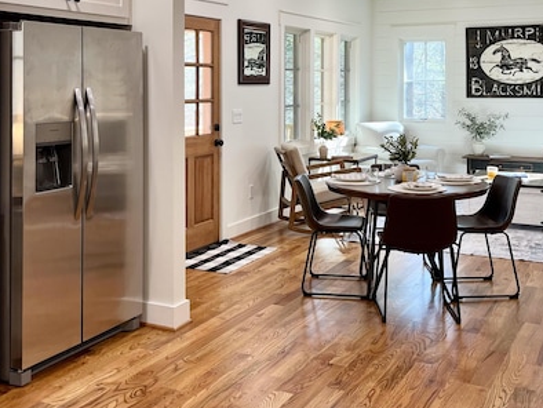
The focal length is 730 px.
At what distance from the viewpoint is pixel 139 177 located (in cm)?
402

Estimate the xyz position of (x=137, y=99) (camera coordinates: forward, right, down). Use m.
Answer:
(3.93, -0.73, -0.56)

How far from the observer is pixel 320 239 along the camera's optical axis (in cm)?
678

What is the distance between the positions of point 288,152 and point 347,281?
1746 millimetres

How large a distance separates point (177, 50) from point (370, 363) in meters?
1.97

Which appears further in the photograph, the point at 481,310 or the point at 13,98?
the point at 481,310

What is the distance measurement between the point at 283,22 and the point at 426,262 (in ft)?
10.3

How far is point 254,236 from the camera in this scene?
680 centimetres

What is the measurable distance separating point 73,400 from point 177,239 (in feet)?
3.83

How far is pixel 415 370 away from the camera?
11.6 feet

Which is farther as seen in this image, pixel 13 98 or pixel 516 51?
pixel 516 51

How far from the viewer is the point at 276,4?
727 centimetres

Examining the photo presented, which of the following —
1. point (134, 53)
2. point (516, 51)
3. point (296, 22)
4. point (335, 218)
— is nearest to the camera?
point (134, 53)

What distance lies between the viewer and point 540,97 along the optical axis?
29.6 ft

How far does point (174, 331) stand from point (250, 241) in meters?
2.49

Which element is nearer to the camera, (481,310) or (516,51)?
(481,310)

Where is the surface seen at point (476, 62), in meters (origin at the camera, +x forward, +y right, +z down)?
(9.34, 2.66, -1.83)

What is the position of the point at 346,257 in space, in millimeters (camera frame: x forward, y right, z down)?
(5954, 616, 434)

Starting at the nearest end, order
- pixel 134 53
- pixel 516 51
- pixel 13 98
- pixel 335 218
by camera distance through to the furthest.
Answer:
pixel 13 98 → pixel 134 53 → pixel 335 218 → pixel 516 51

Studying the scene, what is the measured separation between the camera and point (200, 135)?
6271 millimetres

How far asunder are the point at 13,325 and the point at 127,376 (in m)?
0.58

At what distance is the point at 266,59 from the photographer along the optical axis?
7122 millimetres

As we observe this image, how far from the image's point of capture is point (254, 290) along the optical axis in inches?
195
